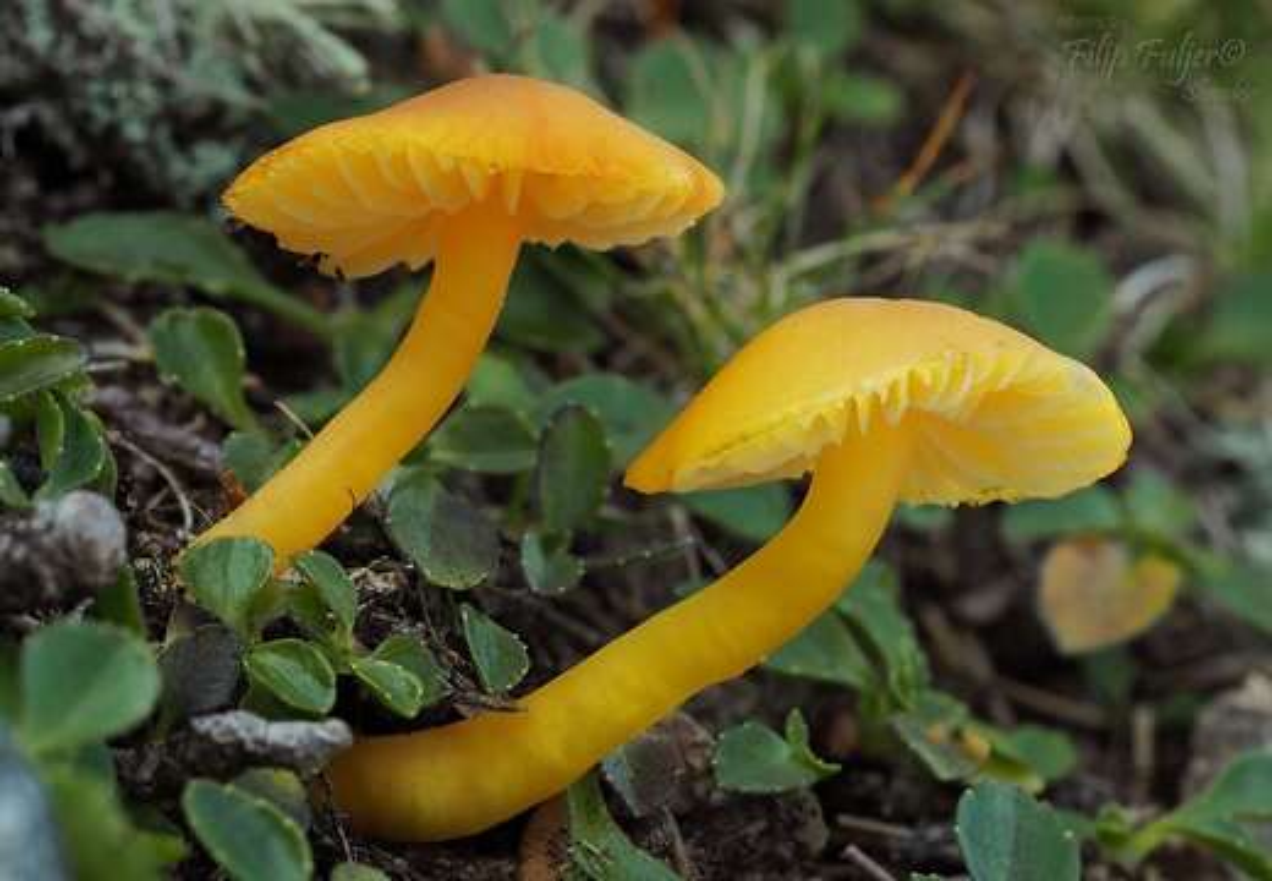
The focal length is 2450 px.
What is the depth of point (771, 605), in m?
0.13
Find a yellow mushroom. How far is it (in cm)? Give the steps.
Position in the image: (749, 431)
Opposite edges: (360, 828), (1035, 343)
Apparent size = √((1035 - 360)² + (828 - 343)²) = 831 px
True size ≈ 4.4 cm
Depth = focal length × true size / apparent size = 2450 × 4.4 / 831 = 13.0 cm
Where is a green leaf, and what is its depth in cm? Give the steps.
Position in the image: (172, 258)
Opposite edges: (47, 226), (326, 316)
Apparent size = √((326 - 47)² + (316 - 226)²) = 293 px
True size ≈ 2.0 cm
Depth = focal length × true size / apparent size = 2450 × 2.0 / 293 = 16.7 cm
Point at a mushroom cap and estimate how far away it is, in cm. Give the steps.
Position in the image: (896, 378)
Opposite edges: (681, 412), (1116, 407)
Apparent size = √((1116 - 681)² + (412 - 407)²) = 435 px
True size ≈ 2.2 cm
Depth = focal length × true size / apparent size = 2450 × 2.2 / 435 = 12.4 cm
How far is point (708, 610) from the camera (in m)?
0.13
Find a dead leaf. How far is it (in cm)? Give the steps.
Position in the image: (1101, 593)
Opposite edges: (1038, 603), (1180, 578)
Apparent size = √((1180 - 1038)² + (603 - 578)²) = 144 px
True size ≈ 1.1 cm
Depth = focal length × true size / apparent size = 2450 × 1.1 / 144 = 18.7 cm
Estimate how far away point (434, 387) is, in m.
0.14
